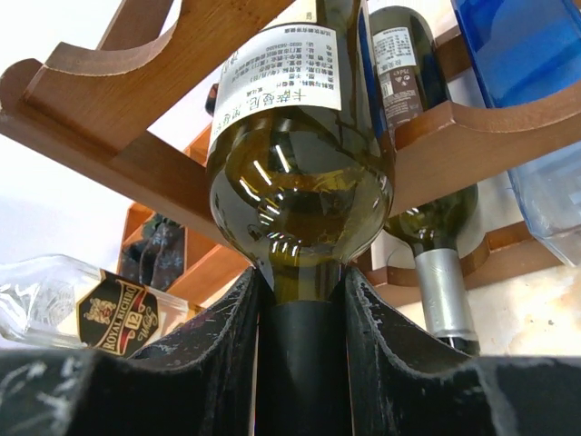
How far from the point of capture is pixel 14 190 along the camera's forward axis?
644mm

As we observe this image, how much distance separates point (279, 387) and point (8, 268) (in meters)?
0.322

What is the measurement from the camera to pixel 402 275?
27.3 cm

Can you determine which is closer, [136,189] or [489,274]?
[136,189]

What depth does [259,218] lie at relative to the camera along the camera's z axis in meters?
0.122

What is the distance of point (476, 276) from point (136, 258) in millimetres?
417

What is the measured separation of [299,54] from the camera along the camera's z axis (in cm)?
13.9

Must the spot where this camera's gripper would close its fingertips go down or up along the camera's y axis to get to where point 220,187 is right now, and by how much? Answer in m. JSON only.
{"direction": "up", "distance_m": 0.031}

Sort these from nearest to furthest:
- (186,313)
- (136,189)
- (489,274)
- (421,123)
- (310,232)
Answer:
(310,232) < (421,123) < (136,189) < (489,274) < (186,313)

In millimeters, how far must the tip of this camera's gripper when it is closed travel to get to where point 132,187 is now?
88

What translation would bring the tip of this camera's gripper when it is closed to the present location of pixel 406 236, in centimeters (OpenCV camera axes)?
(7.3, -0.9, 11.2)

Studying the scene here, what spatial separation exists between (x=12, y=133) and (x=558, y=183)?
22.9 centimetres

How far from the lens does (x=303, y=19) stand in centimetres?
15.1

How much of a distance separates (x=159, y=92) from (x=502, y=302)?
235 mm

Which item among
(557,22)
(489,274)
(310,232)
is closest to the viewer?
(310,232)

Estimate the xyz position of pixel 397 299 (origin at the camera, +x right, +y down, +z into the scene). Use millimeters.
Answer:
(80, 60, 287)

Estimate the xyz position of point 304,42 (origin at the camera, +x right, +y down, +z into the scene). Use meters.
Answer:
(0.005, -0.064, 0.143)

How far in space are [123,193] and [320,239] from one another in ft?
0.343

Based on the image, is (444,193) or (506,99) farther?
(506,99)

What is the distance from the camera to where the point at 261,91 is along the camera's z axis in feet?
0.438

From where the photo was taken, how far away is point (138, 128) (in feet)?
0.508

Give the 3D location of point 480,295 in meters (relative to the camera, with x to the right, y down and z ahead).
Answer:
(0.130, 0.053, 0.259)

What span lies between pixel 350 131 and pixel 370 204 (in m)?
0.025

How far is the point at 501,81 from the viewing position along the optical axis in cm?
21.9

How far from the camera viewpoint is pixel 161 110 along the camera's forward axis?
14.6 centimetres

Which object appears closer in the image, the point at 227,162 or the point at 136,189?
the point at 227,162

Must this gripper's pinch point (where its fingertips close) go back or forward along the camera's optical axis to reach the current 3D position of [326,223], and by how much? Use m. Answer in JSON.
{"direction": "back", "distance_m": 0.028}
